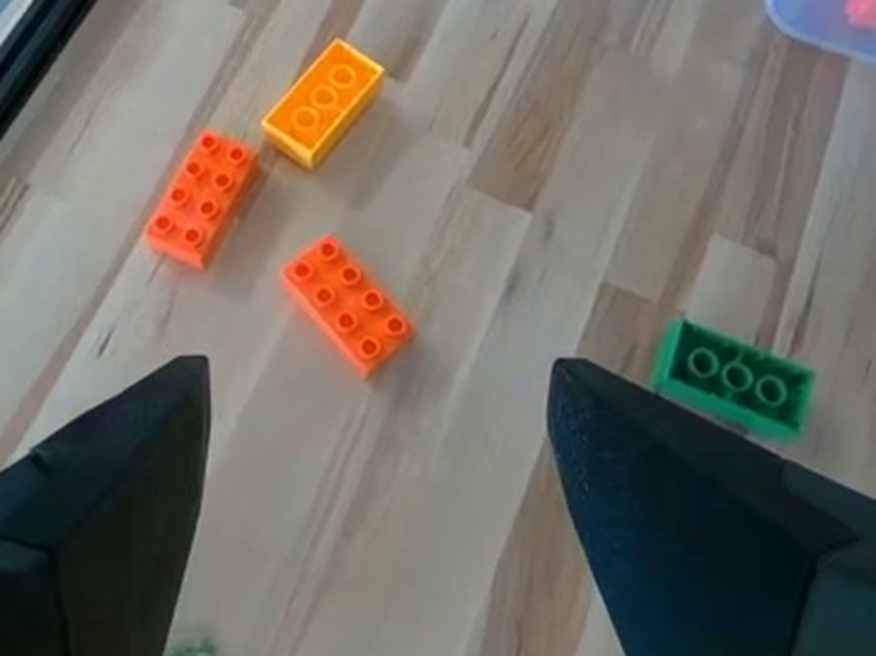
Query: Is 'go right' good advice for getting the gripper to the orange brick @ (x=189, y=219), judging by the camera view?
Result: No
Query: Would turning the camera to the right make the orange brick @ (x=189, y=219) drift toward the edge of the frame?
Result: Yes
